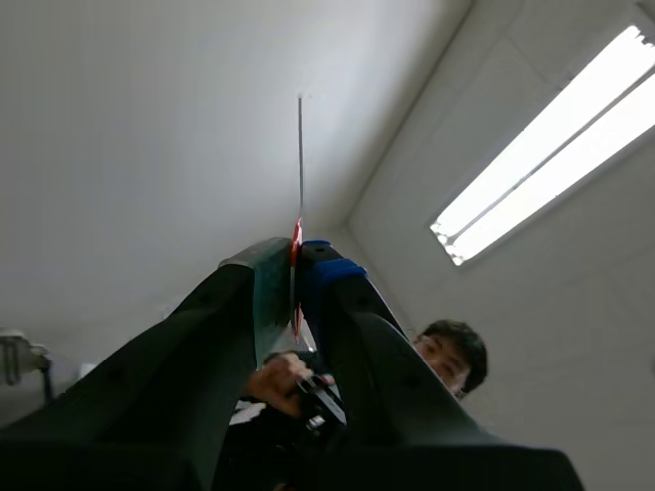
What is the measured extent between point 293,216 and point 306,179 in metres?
0.336

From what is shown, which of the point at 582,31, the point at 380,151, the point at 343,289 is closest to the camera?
the point at 343,289

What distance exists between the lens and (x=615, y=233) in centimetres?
149.3

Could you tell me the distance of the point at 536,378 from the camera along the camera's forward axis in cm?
209.2

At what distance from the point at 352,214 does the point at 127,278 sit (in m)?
1.460

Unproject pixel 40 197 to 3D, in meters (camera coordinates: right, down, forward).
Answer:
(-0.929, -0.144, 1.252)

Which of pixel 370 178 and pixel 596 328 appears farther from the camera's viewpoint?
pixel 370 178

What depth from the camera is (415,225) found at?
91.97 inches

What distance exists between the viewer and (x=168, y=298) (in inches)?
94.94

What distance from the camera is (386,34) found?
55.87 inches

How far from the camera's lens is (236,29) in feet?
3.606

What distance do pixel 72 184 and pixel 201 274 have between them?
3.726 feet

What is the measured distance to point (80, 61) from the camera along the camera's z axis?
0.958m

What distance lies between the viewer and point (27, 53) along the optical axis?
885mm

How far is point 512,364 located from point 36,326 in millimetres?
2461

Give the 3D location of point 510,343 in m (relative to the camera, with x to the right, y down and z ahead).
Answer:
(0.950, 0.539, 2.143)

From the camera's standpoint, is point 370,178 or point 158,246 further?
point 370,178

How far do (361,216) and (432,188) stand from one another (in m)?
0.686

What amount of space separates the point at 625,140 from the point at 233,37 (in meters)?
1.318

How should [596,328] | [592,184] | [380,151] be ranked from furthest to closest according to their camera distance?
1. [380,151]
2. [596,328]
3. [592,184]

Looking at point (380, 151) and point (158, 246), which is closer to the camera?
point (158, 246)

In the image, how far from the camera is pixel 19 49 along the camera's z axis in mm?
872

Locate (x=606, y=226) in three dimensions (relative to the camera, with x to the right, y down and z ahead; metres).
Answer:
(1.040, -0.064, 1.508)
